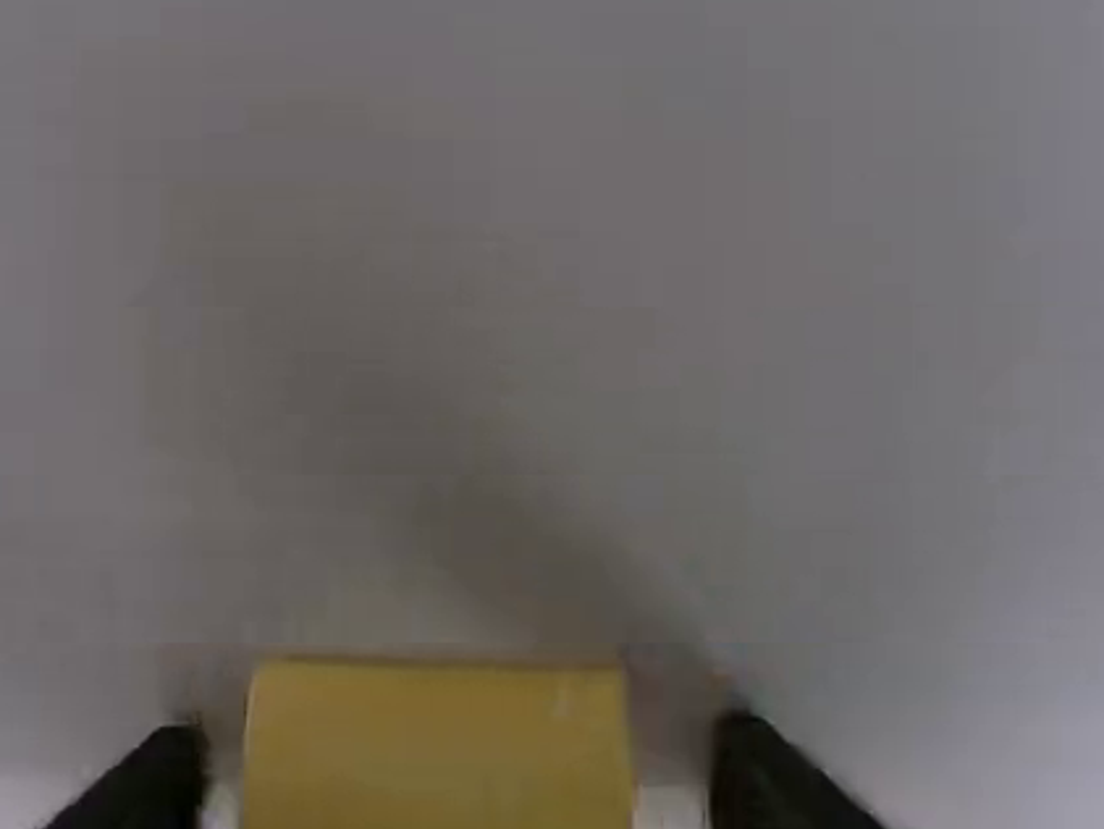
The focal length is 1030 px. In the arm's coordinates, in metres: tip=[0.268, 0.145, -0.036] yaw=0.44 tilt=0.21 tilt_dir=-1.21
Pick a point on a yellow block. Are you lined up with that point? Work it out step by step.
Yellow block: pixel (433, 825)
Going straight down, the gripper lands at: (464, 780)
Offset right in the image ≈ -0.003 m
Offset up in the image ≈ 0.013 m (measured in the arm's xy plane; from this camera angle, the point appears below the landing spot)
Image right, in the arm's axes = (cos(yaw), sin(yaw)) = (cos(0.44), sin(0.44)) = (0.905, 0.426)
Image up, in the arm's axes = (-sin(yaw), cos(yaw)) = (-0.426, 0.905)
Move = offset right × image right + offset up × image up = -0.003 × (0.905, 0.426) + 0.013 × (-0.426, 0.905) = (-0.008, 0.010) m
Goal = tip + move = (0.268, 0.145) + (-0.008, 0.010) = (0.260, 0.155) m
Length of the move = √((-0.008)² + 0.010²) = 0.013 m
Lined up (within 0.02 m)? 0.013 < 0.02, so yes
